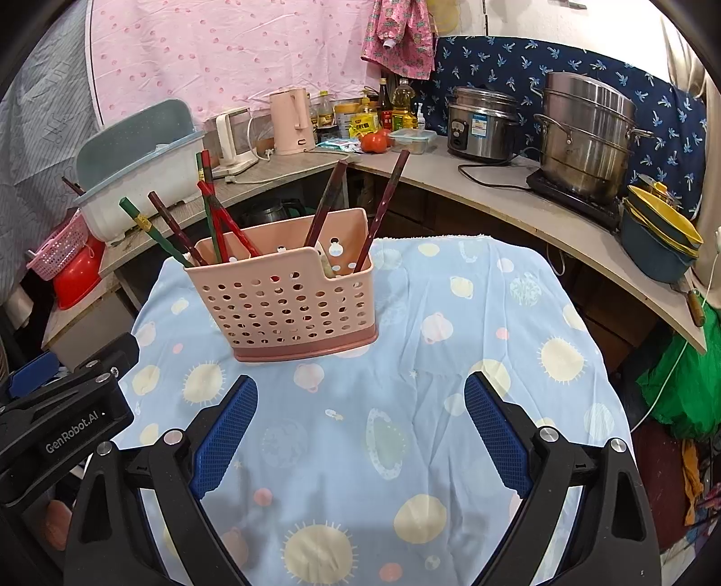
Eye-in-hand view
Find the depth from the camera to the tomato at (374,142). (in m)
0.848 m

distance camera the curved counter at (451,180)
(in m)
0.659 m

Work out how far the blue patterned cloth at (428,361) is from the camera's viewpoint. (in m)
0.306 m

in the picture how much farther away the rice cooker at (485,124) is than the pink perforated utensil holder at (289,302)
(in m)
0.417 m

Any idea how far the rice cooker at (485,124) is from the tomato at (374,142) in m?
0.380 m

